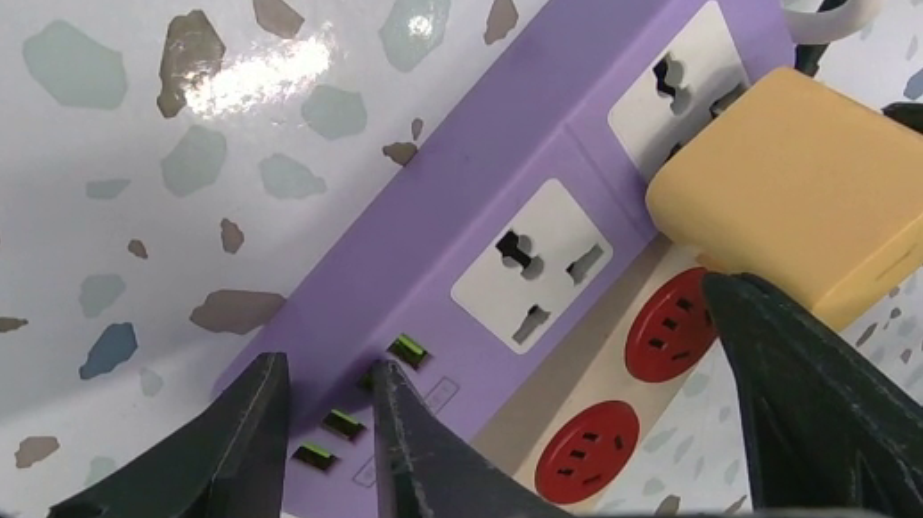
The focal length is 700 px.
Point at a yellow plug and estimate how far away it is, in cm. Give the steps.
Position in the image: (797, 191)
Endpoints: (760, 275), (851, 100)
Apparent size = sqrt((851 - 760)**2 + (275 - 100)**2) = 197 px
Actual size ~ 3.9 cm
Depth = focal length * actual size / apparent size = 700 * 3.9 / 197 = 13.9 cm
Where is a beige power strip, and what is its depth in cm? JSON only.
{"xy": [583, 374], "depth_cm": 18.1}
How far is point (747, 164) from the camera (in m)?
0.136
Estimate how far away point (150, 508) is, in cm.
7.1
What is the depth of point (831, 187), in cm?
12.7
